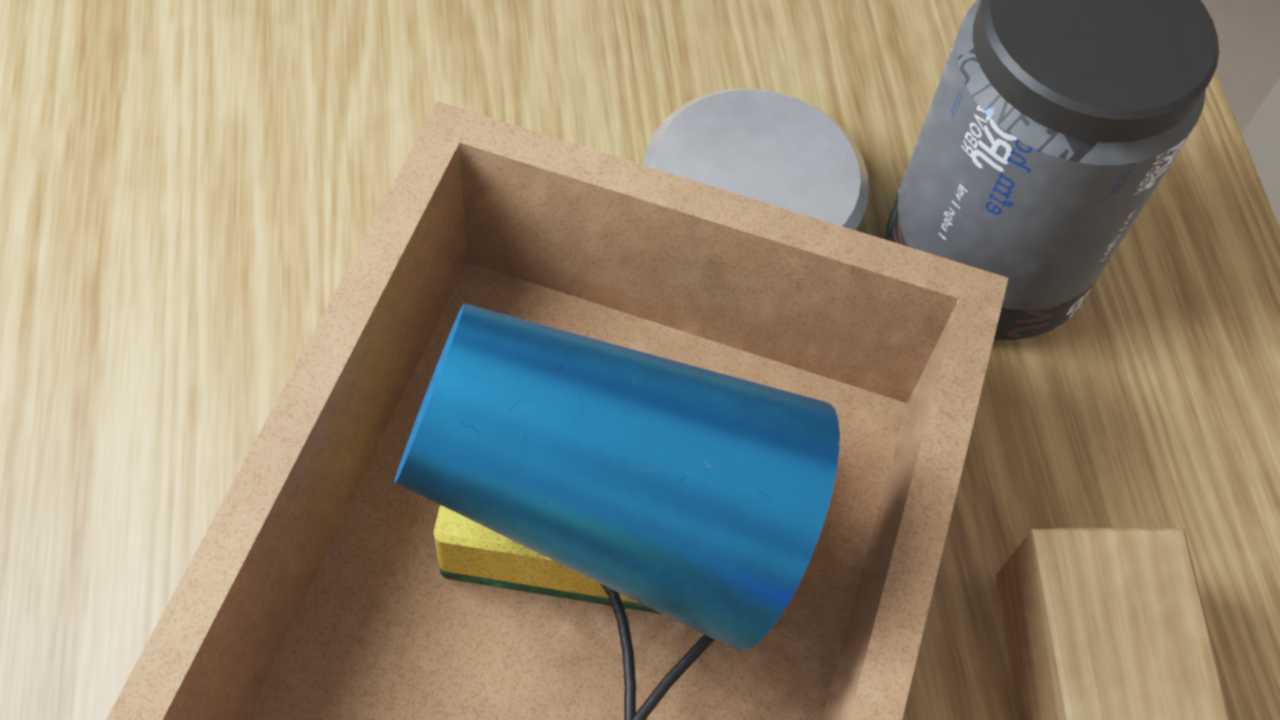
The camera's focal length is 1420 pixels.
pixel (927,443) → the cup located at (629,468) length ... 0.107m
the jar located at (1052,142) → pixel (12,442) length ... 0.362m
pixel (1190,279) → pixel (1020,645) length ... 0.183m
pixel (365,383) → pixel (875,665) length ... 0.183m
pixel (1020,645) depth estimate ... 0.464m
